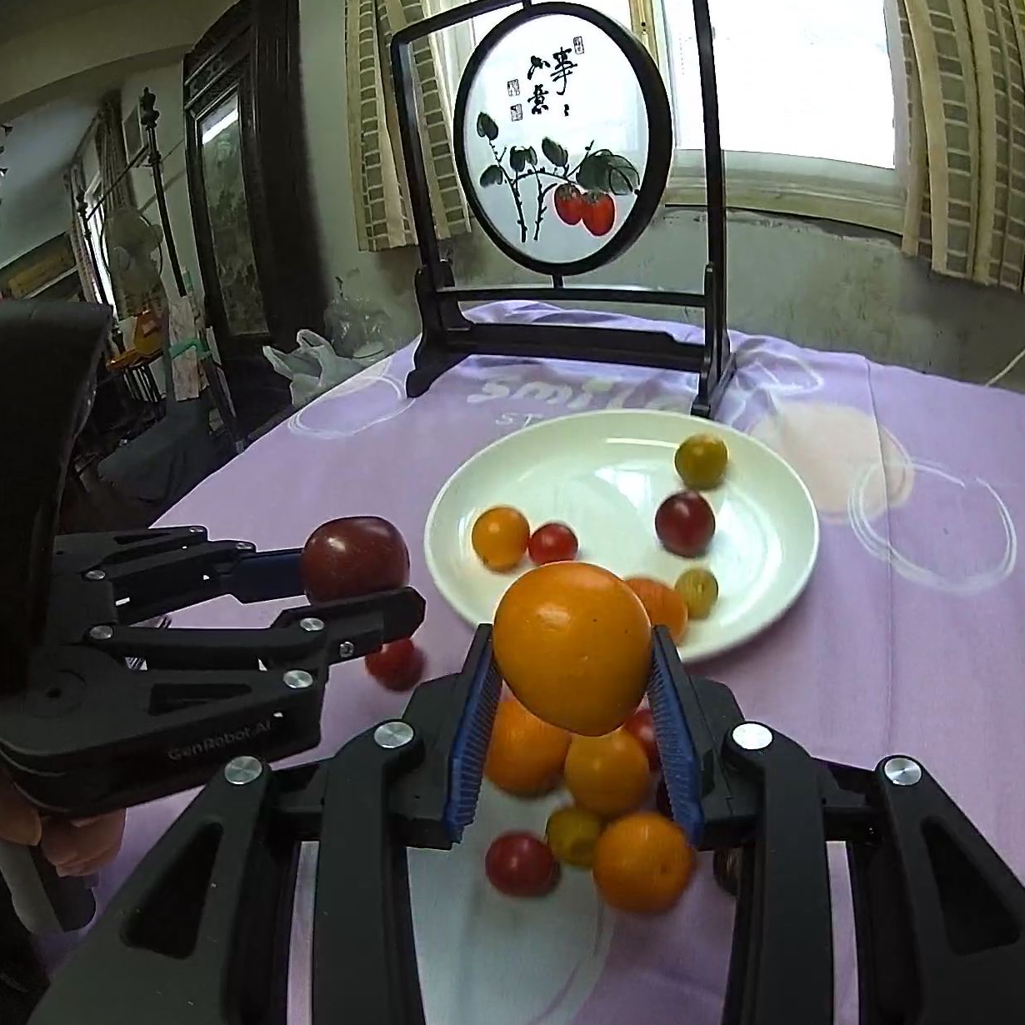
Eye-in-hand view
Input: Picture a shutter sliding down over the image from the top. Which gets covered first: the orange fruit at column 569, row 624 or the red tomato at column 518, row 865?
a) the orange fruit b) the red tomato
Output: a
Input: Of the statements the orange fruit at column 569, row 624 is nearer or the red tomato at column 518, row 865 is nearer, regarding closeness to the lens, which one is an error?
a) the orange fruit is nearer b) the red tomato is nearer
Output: b
